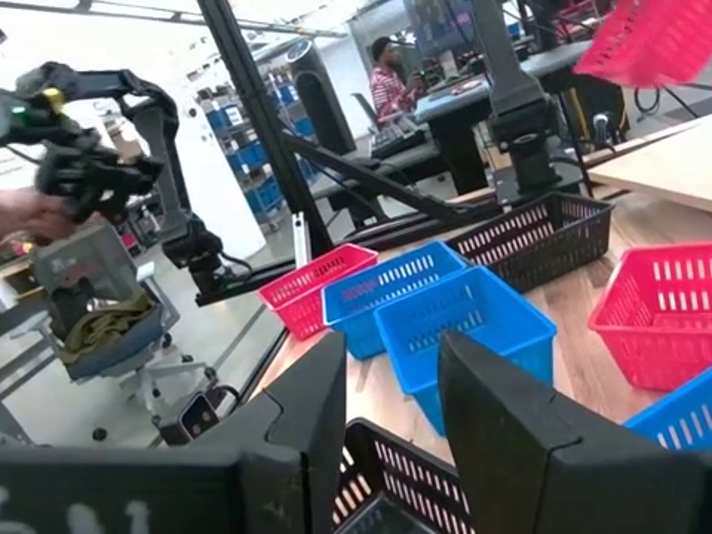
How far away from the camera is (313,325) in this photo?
678mm

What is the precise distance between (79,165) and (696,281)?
2.224 ft

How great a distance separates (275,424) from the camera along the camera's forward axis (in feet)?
0.210

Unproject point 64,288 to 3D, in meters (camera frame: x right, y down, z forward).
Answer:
(-1.506, 0.111, 2.441)

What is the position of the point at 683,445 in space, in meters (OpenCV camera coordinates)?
(0.169, 0.092, 0.248)

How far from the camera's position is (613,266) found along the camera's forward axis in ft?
1.740

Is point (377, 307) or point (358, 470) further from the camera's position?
point (377, 307)

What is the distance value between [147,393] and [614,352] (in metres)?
2.490

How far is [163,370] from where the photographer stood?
2599 mm

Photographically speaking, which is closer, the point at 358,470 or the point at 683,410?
the point at 683,410

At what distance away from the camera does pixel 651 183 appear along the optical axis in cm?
55.8

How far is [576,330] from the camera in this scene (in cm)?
45.4

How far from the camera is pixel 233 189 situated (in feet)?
15.235

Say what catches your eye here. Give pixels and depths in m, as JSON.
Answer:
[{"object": "black basket", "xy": [386, 484], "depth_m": 0.328}]

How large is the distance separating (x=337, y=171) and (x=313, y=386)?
2.769 ft

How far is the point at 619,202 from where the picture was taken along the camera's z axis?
2.236 feet

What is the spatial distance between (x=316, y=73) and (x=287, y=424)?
284.9cm

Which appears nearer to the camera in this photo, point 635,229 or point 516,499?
point 516,499
